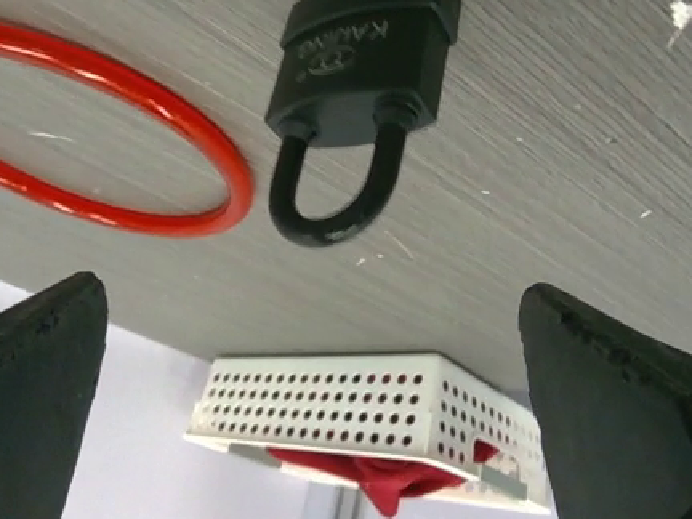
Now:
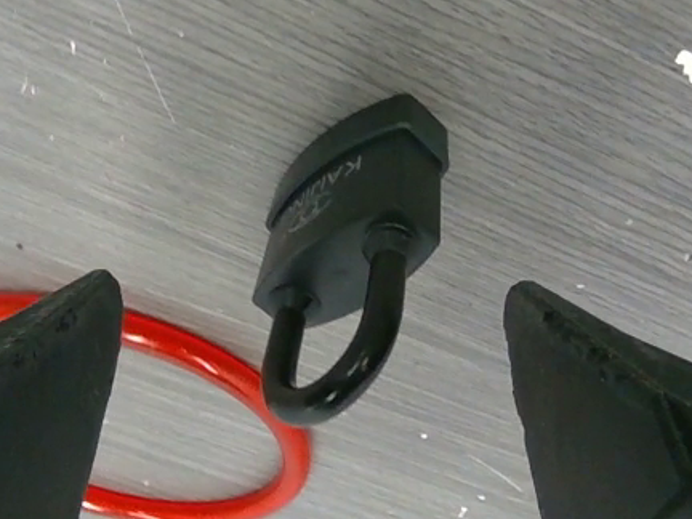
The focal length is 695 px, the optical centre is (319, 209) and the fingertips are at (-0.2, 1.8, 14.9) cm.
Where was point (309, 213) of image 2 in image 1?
[331, 63]
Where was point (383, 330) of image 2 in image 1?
[384, 195]
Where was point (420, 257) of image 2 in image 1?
[418, 127]
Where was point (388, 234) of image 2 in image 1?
[398, 110]
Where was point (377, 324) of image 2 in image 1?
[379, 185]
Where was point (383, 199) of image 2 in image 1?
[400, 78]
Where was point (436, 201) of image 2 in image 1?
[441, 77]
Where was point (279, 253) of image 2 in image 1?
[295, 89]
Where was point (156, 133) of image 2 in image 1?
out of view
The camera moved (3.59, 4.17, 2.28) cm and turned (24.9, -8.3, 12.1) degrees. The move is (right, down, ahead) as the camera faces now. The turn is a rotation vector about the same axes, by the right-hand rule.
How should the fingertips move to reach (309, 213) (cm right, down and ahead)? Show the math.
In image 1: (331, 63)
Lens distortion: small
Without the rotation = (331, 63) rotated by (-24.9, 8.3, -12.1) degrees = (435, 358)
Parallax in y = 358 - 213 = 145 px
Pixels from centre = 358 - 209 = 149 px
Depth = (focal length * move down - pixels from centre * move ahead) / parallax = (695 * 4.17 - 149 * 2.28) / 145 = (2898.15 - 339.72) / 145 = 2558.43 / 145 = 17.6 cm
Right of the camera = (x - centre x) * depth / focal length = (309 - 319) * 17.6 / 695 = -0.3 cm
Down from the camera = (y - centre y) * depth / focal length = (213 - 209) * 17.6 / 695 = 0.1 cm
From the fingertips = (right, down, depth) - fingertips = (-0.3, 0.1, 17.6) - (-0.2, 1.8, 14.9) = (-0.1, -1.7, 2.7) cm
If I closed now, would that point be between the fingertips? no
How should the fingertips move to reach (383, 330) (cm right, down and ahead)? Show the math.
In image 1: (384, 195)
Lens distortion: small
Without the rotation = (384, 195) rotated by (-24.9, 8.3, -12.1) degrees = (529, 489)
Parallax in y = 489 - 330 = 159 px
Pixels from centre = 489 - 209 = 280 px
Depth = (focal length * move down - pixels from centre * move ahead) / parallax = (695 * 4.17 - 280 * 2.28) / 159 = (2898.15 - 638.4) / 159 = 2259.75 / 159 = 14.2 cm
Right of the camera = (x - centre x) * depth / focal length = (383 - 319) * 14.2 / 695 = 1.3 cm
Down from the camera = (y - centre y) * depth / focal length = (330 - 209) * 14.2 / 695 = 2.5 cm
From the fingertips = (right, down, depth) - fingertips = (1.3, 2.5, 14.2) - (-0.2, 1.8, 14.9) = (1.5, 0.7, -0.7) cm
If I closed now, would that point be between the fingertips? yes
